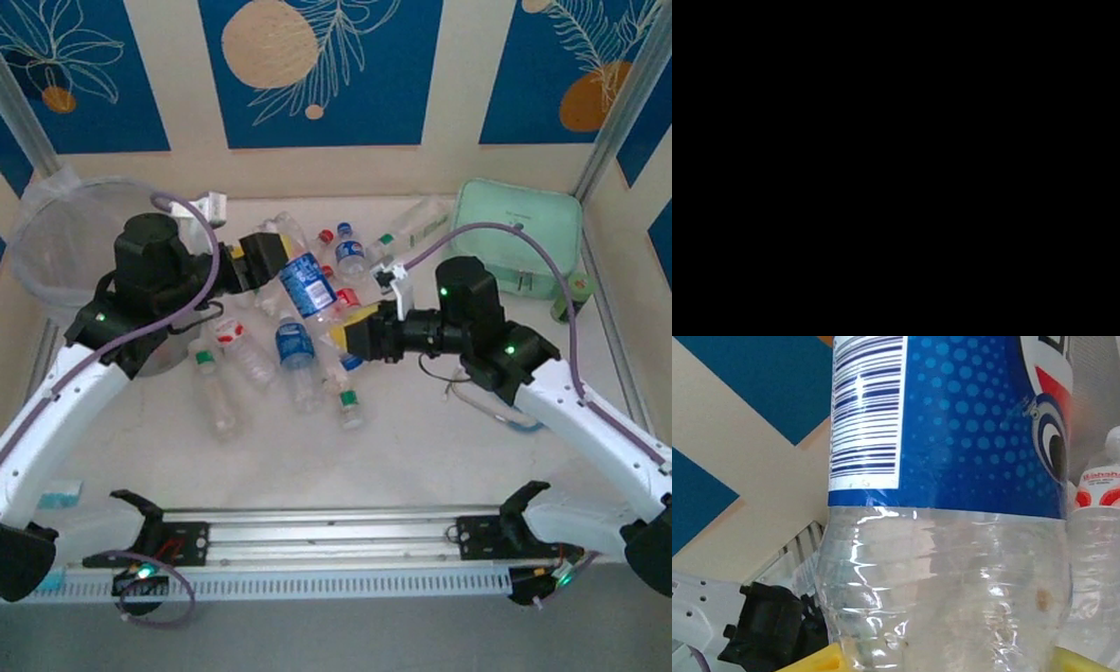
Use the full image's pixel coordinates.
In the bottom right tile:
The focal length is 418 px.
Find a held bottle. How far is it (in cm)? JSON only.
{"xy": [941, 478], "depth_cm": 7.0}
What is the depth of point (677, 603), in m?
0.391
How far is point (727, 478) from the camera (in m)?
0.659
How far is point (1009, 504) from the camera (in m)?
0.074
